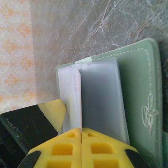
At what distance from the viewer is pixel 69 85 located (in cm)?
14.4

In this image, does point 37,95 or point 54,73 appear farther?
point 37,95

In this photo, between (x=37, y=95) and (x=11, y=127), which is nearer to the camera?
(x=11, y=127)

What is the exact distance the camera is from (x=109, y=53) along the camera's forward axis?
0.09 meters

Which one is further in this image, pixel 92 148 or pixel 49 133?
pixel 49 133

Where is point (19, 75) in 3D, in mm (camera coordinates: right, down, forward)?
(-277, -36, 583)

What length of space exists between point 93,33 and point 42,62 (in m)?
0.29

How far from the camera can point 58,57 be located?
0.22 meters

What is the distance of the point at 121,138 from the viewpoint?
0.08m

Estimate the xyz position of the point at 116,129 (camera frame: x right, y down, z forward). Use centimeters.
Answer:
(1.9, 2.7, 8.1)

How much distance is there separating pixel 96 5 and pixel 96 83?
62mm

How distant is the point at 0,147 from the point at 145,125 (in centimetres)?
12.3

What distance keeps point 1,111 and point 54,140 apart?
594 mm

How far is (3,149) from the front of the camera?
4.78 inches

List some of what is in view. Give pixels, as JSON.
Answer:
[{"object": "pale credit card", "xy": [79, 91]}]

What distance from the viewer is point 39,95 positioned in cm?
48.9

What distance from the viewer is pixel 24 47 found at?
1.912 ft

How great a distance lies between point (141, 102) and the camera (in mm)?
68
